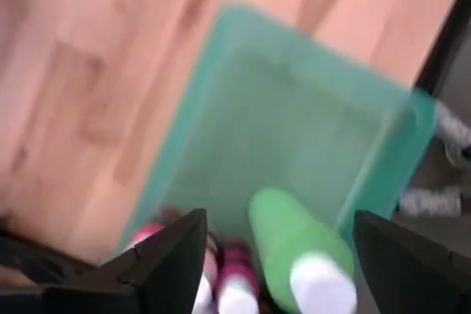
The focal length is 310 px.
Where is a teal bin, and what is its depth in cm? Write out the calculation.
Location: (305, 123)
Edges: (173, 123), (389, 216)
Size in the image = sqrt((389 - 173)^2 + (216 - 123)^2) = 235 px
True size: about 20.5 cm
Distance = focal length * true size / size in the image = 310 * 20.5 / 235 = 27.0 cm
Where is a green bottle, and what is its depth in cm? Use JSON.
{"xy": [291, 239], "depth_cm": 16.8}
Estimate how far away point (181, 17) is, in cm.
27.3
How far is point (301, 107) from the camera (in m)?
0.293
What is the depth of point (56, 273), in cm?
26.9
